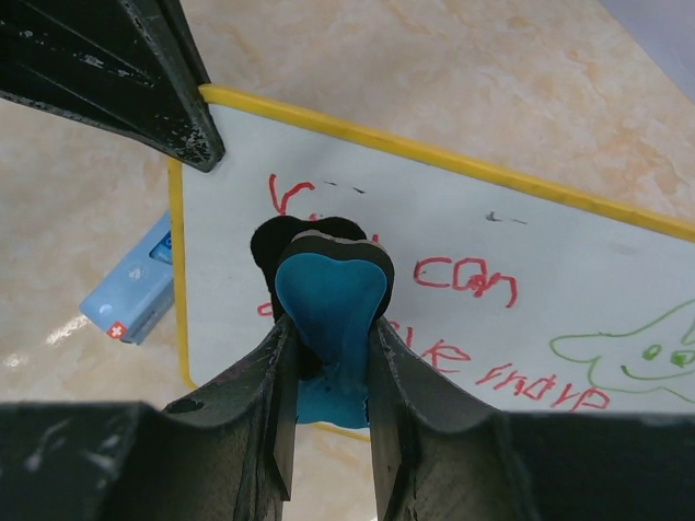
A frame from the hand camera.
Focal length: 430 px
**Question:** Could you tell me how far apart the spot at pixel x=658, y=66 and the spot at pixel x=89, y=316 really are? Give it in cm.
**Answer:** 54.1 cm

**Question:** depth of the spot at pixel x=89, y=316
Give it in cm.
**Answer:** 28.1 cm

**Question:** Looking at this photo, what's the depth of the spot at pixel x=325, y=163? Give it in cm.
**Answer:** 16.6 cm

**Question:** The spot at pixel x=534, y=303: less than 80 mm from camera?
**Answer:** no

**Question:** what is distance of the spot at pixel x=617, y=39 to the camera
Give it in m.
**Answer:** 0.418 m

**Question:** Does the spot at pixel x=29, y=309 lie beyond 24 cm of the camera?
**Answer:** yes

